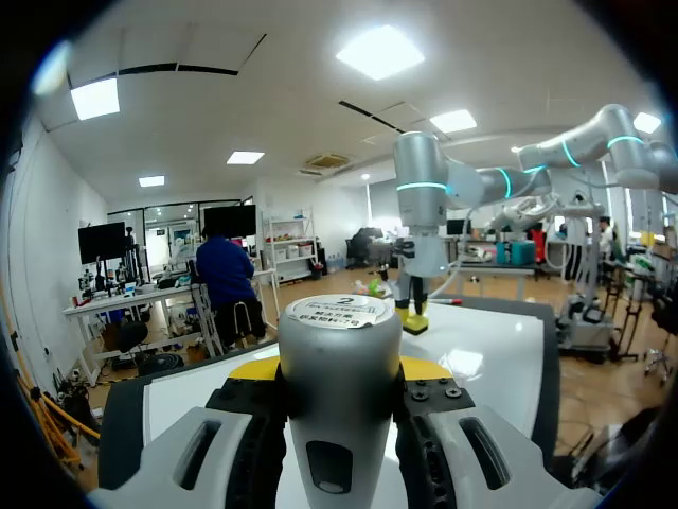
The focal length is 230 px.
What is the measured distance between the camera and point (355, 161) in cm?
460.2

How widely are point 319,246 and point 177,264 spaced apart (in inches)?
140.67

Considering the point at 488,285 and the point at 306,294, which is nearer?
the point at 488,285

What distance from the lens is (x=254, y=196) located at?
16.127ft

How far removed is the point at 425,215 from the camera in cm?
38.2

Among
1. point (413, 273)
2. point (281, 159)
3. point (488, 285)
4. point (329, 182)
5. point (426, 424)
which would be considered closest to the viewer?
point (426, 424)

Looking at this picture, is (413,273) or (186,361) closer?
(413,273)

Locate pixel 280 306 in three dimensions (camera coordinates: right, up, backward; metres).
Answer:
(-1.013, -0.699, -3.387)

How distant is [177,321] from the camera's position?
245.1cm

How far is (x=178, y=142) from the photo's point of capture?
2.246 meters

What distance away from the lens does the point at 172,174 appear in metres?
3.243

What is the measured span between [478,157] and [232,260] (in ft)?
15.761

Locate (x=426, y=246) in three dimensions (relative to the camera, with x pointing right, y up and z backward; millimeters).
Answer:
(153, 30, -400)

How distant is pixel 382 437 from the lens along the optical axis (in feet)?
0.254

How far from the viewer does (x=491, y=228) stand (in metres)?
1.521

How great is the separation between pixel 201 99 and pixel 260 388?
2772 millimetres

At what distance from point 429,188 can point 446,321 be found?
0.408m

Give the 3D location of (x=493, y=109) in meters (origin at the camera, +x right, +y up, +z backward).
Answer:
(2.036, 2.096, -2.020)

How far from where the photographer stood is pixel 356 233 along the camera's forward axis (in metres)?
6.102

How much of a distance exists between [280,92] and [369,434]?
8.866 feet

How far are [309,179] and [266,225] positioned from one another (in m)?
1.654

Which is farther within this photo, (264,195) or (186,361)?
(264,195)

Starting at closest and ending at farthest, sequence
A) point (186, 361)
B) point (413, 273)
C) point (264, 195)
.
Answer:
point (413, 273) < point (186, 361) < point (264, 195)
